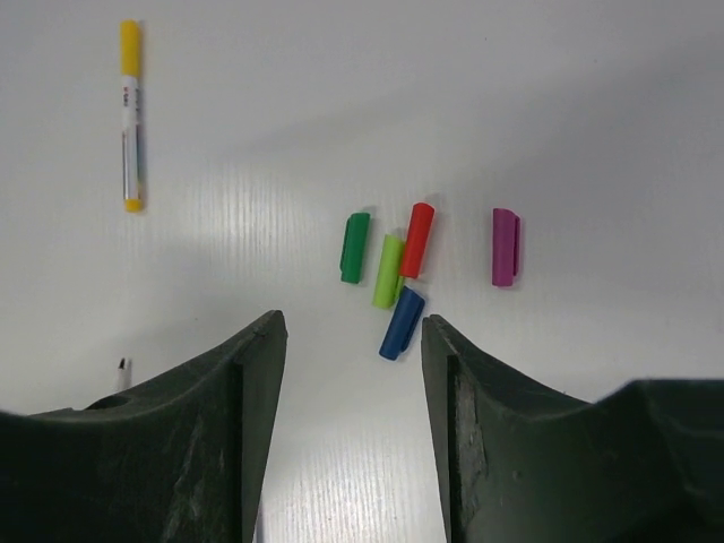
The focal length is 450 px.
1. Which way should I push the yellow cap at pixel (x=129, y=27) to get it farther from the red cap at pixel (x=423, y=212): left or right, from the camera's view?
Left.
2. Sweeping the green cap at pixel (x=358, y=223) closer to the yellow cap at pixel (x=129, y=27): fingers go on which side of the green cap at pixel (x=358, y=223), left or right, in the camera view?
Right.
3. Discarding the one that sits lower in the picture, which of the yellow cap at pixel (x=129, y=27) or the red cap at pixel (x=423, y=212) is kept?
The yellow cap.
